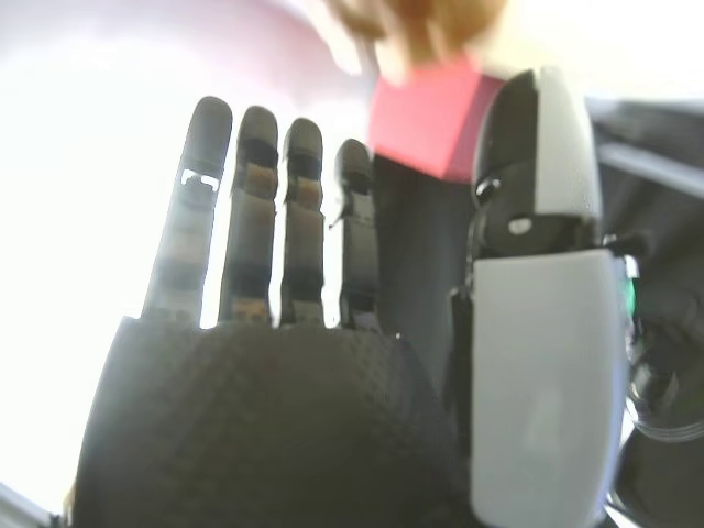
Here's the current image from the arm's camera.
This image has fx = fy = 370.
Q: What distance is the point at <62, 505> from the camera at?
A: 37.3 centimeters or so.
